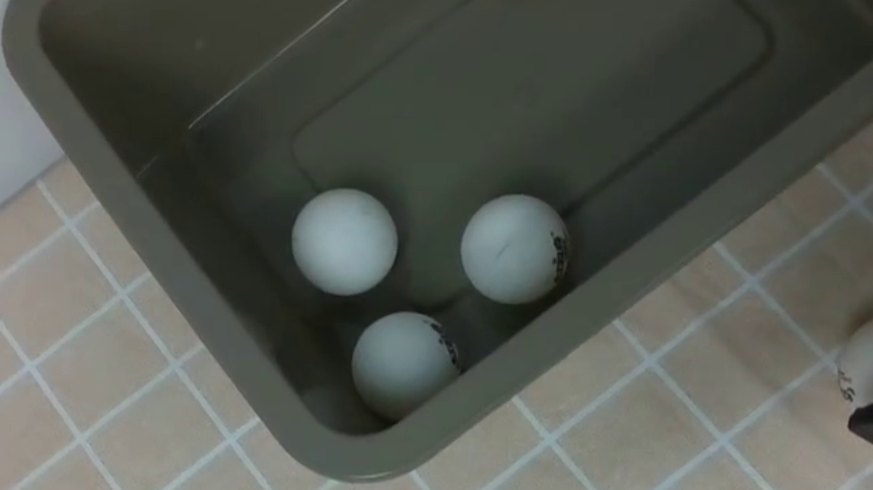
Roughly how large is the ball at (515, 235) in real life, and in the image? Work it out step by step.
True span ≈ 3.9 cm
Endpoints: (515, 195), (515, 303)
Span in pixels = 303 - 195 = 108 px
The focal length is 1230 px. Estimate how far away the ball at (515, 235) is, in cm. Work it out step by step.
Distance from the camera = focal length × true span / span in pixels = 1230 × 3.9 / 108 = 44.4 cm
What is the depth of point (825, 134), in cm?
37.3
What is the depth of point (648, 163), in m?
0.475
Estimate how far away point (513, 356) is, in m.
0.374
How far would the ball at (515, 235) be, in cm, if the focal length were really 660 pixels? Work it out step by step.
Distance from the camera = focal length × true span / span in pixels = 660 × 3.9 / 108 = 23.8 cm
